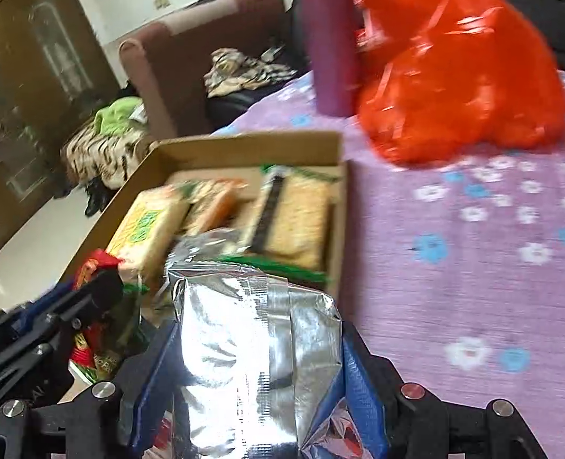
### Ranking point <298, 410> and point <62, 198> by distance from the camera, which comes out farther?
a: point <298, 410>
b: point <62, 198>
b: point <62, 198>

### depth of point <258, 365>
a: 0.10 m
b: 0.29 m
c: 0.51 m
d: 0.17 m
a: 0.10 m

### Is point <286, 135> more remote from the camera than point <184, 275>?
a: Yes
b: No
a: Yes

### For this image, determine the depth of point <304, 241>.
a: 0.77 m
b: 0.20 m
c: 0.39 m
b: 0.20 m

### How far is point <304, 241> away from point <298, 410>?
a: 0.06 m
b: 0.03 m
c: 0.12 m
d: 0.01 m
c: 0.12 m

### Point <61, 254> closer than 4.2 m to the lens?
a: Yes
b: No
a: Yes

